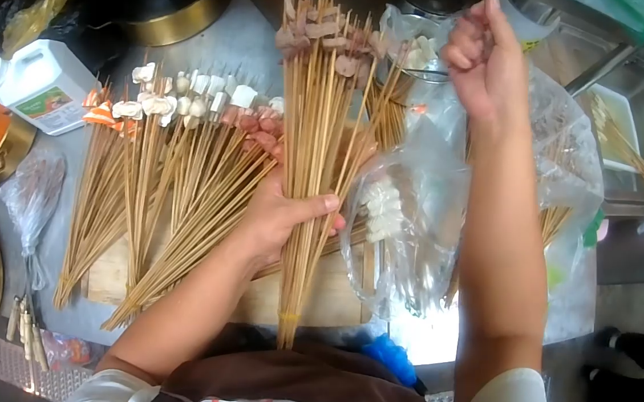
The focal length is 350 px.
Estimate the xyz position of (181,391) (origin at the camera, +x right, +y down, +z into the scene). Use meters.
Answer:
(-0.099, 0.138, 0.213)

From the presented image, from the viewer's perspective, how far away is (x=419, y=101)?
23.94 inches

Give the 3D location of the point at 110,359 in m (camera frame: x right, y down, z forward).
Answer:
(-0.212, 0.164, 0.285)

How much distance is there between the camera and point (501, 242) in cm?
27.7

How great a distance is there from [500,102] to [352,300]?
0.364 metres

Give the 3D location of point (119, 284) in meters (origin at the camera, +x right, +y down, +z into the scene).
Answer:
(-0.325, 0.138, 0.492)

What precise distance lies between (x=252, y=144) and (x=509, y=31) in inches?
14.01

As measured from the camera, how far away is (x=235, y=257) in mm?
333

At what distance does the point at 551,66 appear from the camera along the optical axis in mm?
725

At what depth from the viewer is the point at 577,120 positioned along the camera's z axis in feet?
1.862

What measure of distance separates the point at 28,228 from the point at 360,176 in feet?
1.933

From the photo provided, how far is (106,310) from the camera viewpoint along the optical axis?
52.9 cm

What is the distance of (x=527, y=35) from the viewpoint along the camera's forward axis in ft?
2.145

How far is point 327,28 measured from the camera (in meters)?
0.277

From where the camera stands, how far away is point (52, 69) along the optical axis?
0.397 metres

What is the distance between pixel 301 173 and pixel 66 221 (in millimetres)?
516

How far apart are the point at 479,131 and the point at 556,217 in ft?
1.269
